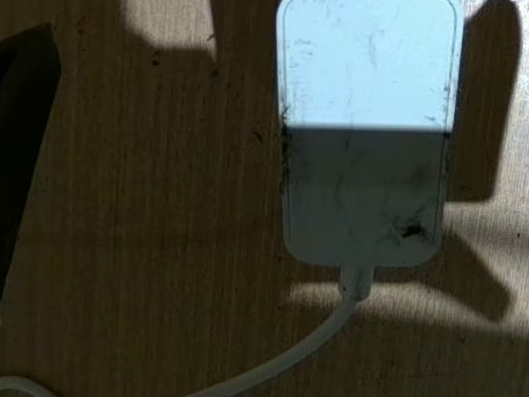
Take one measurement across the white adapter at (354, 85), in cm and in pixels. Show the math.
Real span ≈ 2.8 cm
Edge pixels: (277, 85), (456, 85)
Span in the image = 456 − 277 = 179 px
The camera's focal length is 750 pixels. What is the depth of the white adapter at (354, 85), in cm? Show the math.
Distance from the camera = focal length × real span / span in the image = 750 × 2.8 / 179 = 11.7 cm
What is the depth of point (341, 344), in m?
0.188
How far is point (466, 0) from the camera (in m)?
0.167
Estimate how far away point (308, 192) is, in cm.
12.5
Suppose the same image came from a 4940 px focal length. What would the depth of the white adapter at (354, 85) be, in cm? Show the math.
Distance from the camera = focal length × real span / span in the image = 4940 × 2.8 / 179 = 77.3 cm
